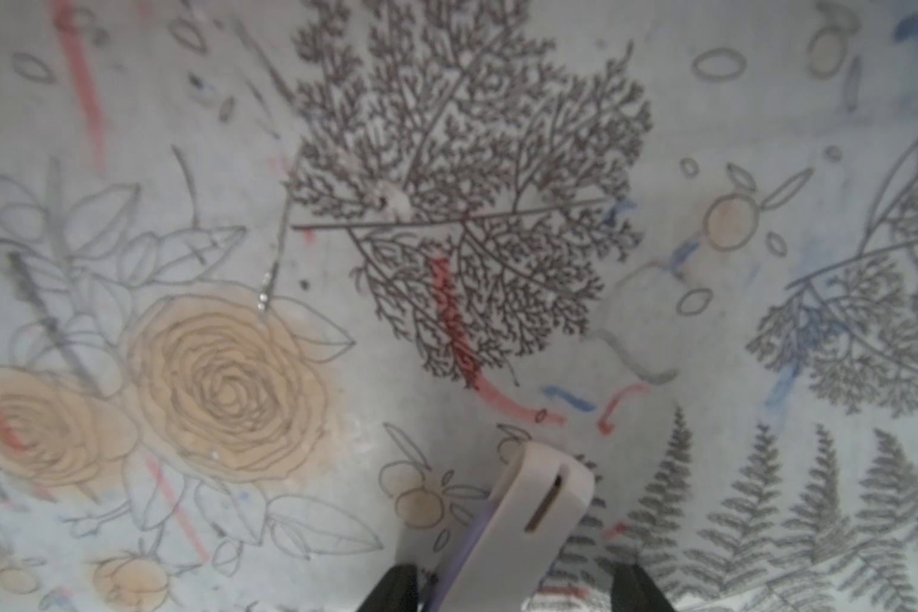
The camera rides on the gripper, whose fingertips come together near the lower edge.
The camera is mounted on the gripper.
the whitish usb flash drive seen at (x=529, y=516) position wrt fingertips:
Right by 0.2 centimeters, up by 2.5 centimeters, back by 0.4 centimeters.
